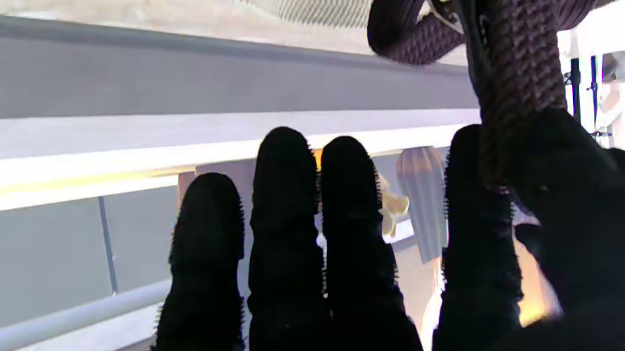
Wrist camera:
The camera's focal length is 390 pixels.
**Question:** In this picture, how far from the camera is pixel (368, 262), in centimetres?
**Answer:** 10.4

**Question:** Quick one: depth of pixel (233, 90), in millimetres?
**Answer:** 446

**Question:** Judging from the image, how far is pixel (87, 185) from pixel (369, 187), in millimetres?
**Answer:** 319

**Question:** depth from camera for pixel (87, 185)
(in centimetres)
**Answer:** 35.6

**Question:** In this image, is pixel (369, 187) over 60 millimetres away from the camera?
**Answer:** Yes

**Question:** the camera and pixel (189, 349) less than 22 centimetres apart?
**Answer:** Yes

